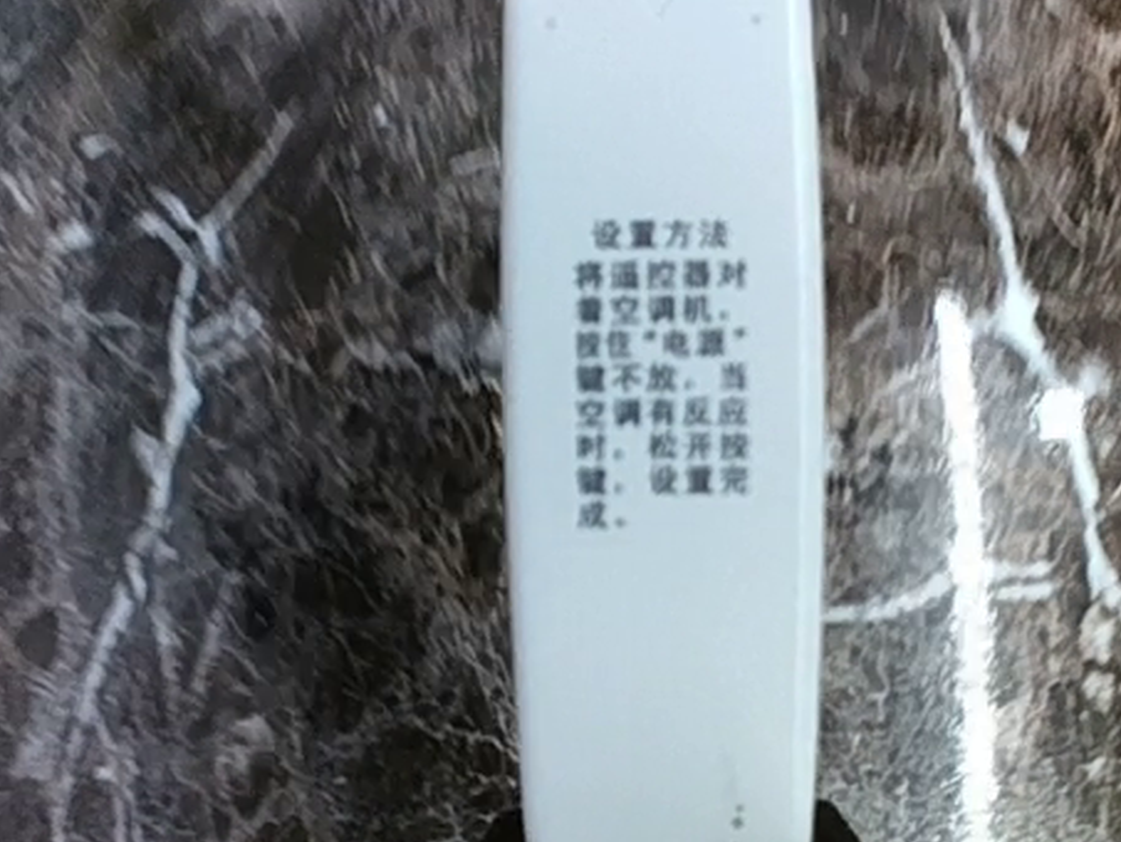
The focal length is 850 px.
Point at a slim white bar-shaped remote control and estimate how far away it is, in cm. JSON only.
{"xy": [661, 263], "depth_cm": 7.0}
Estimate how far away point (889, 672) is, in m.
0.183
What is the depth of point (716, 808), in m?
0.072
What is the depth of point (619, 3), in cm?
7.0
